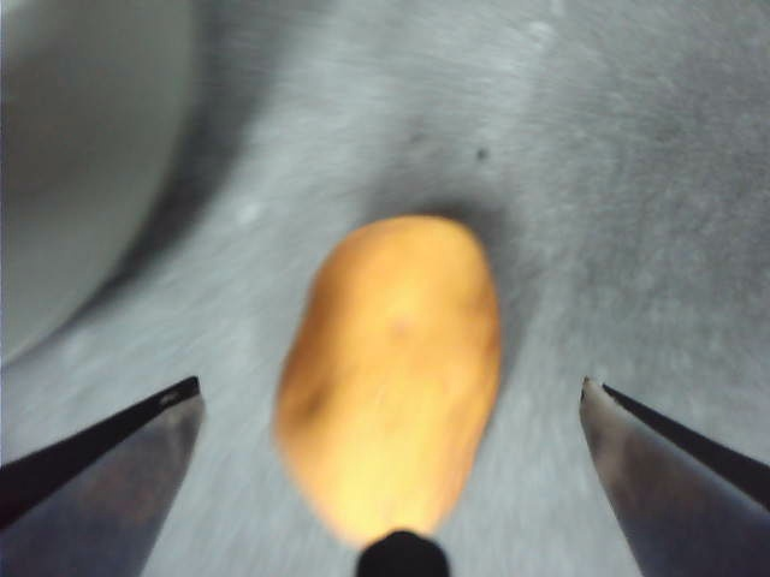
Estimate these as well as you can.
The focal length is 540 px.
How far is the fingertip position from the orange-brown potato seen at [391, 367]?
6 mm
